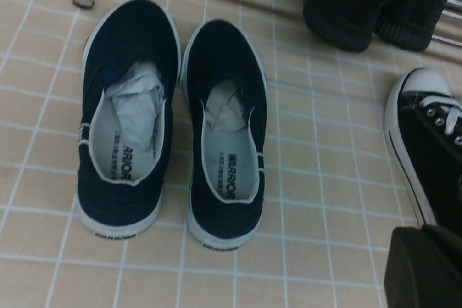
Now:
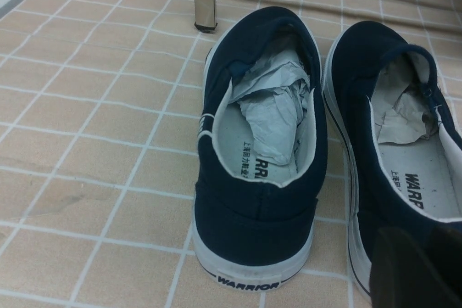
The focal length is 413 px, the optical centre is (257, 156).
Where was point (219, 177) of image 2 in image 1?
[94, 179]
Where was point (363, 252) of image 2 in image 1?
[191, 212]
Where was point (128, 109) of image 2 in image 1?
[17, 93]
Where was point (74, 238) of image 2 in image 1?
out of view
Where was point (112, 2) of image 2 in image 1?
out of view
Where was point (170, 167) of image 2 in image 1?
[58, 147]
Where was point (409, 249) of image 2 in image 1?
on the gripper
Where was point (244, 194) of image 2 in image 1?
[109, 192]
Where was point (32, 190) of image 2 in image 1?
out of view
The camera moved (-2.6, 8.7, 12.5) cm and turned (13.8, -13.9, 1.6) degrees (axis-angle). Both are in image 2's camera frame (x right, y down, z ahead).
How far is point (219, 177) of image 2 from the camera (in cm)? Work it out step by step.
Match in image 1: (94, 179)
Lens distortion: small
With the camera's turn undone = (94, 179) rotated by (-13.8, 13.9, -1.6) degrees = (200, 281)
Disparity in y = 281 - 177 = 104 px
Pixels from centre = 281 - 156 = 125 px
Depth = (focal length * move down - pixels from centre * move ahead) / disparity = (413 * 8.7 - 125 * 12.5) / 104 = (3593.1 - 1562.5) / 104 = 2030.6 / 104 = 19.5 cm
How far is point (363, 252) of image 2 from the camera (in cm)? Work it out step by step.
Match in image 1: (191, 212)
Lens distortion: small
With the camera's turn undone = (191, 212) rotated by (-13.8, 13.9, -1.6) degrees = (294, 319)
Disparity in x = 294 - 363 = -69 px
Pixels from centre = 294 - 257 = 37 px
Depth = (focal length * move right - pixels from centre * move ahead) / disparity = (413 * (-2.6) - 37 * 12.5) / (-69) = (-1073.8 - 462.5) / (-69) = -1536.3 / (-69) = 22.3 cm
